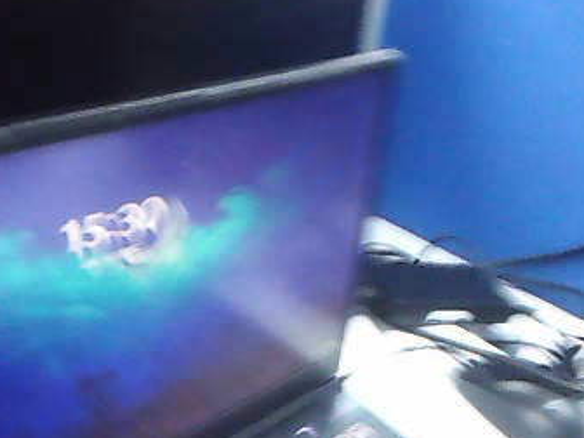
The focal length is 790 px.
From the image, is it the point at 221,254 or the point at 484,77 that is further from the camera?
the point at 484,77

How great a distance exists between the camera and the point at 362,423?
20.41 inches

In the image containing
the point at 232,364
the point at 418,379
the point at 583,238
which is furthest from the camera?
the point at 583,238

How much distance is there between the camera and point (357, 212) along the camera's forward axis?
469mm

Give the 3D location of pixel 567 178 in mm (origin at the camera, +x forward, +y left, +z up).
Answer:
(760, -267, 40)

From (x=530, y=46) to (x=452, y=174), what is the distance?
16.7 cm

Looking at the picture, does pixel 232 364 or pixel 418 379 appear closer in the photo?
pixel 232 364

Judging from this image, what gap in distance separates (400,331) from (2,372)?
0.368 metres

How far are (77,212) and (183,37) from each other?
7.81 inches

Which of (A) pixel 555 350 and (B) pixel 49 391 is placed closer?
(B) pixel 49 391

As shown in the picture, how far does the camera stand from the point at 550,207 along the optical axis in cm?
78.2

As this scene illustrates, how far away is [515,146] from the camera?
79.0cm

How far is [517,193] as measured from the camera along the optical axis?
2.637 feet

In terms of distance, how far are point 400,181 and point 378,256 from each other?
0.173m

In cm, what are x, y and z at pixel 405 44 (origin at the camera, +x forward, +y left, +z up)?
(84.9, -12.3, 19.0)

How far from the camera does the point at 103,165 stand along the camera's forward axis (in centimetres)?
32.4

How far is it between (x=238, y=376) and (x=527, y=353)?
286mm

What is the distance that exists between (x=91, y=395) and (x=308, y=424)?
176 millimetres

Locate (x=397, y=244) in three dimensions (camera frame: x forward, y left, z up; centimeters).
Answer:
(90.3, -12.1, -2.9)

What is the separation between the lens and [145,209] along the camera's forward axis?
35.0cm

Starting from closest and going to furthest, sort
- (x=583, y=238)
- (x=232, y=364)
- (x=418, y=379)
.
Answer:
(x=232, y=364), (x=418, y=379), (x=583, y=238)

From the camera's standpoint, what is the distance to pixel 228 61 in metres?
0.525

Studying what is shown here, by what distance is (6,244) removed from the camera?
1.014 feet
